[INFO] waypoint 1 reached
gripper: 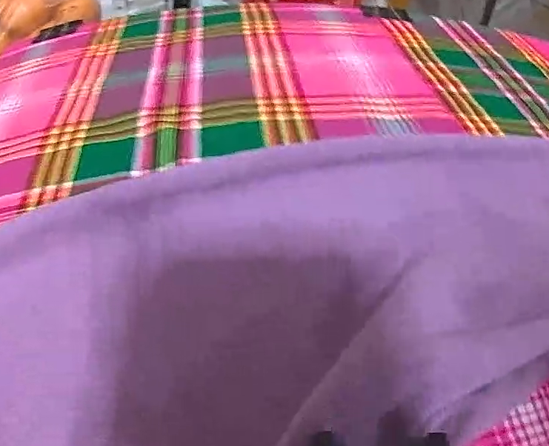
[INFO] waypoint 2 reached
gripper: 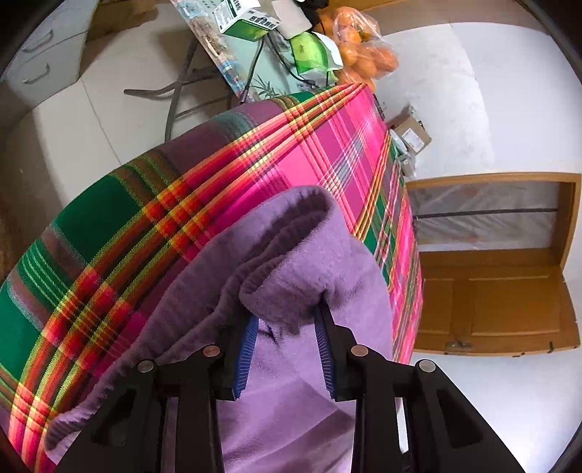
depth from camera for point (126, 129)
About 557 mm
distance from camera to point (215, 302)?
About 110 mm
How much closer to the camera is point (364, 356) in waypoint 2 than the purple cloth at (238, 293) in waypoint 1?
100 mm
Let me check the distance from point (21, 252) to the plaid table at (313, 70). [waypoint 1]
About 231 mm
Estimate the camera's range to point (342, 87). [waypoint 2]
About 260 mm
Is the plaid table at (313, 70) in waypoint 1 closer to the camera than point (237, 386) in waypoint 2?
Nope
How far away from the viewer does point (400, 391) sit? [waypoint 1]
About 130 mm
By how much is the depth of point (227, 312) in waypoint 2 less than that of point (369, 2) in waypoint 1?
1117 mm
